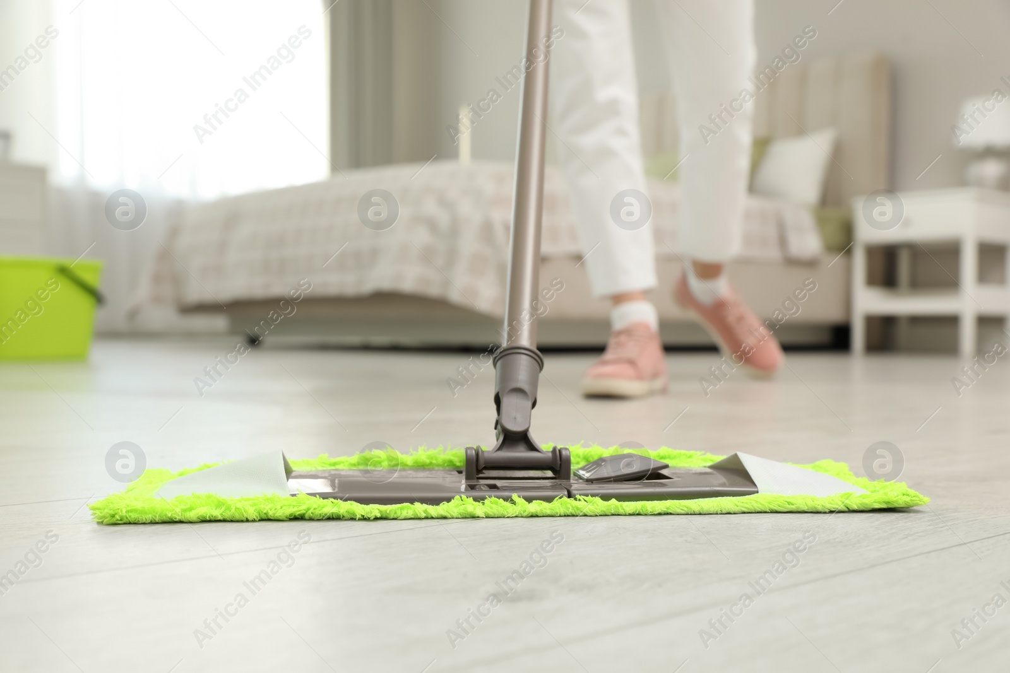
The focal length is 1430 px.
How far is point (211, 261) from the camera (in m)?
4.266
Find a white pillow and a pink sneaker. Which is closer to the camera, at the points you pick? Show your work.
White pillow: at (796, 168), depth ≈ 470.5 cm
Pink sneaker: at (735, 331), depth ≈ 270.8 cm
Comparison: 270.8 < 470.5
Answer: pink sneaker
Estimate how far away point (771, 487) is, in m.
1.669
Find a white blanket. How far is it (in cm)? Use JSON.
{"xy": [415, 247], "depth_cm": 364.2}
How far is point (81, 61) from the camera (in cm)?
512.5
